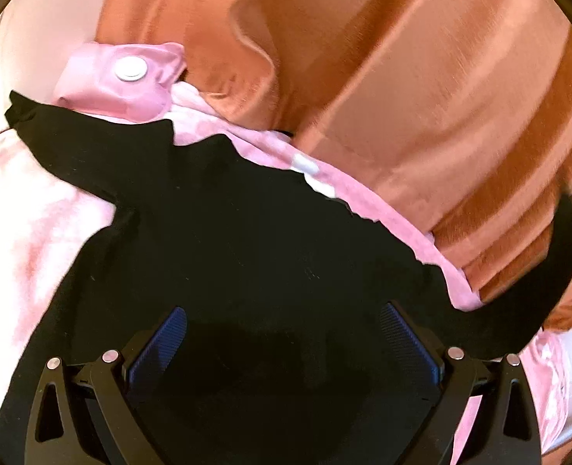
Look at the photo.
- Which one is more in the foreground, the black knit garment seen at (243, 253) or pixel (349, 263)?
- The black knit garment seen at (243, 253).
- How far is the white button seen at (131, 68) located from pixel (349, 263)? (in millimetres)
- Around 433 mm.
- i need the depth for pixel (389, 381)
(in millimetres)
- Around 178 mm.
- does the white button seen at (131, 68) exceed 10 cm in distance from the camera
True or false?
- True.
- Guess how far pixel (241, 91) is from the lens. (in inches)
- Around 12.4 in.
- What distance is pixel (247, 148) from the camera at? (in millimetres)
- Around 342 mm.
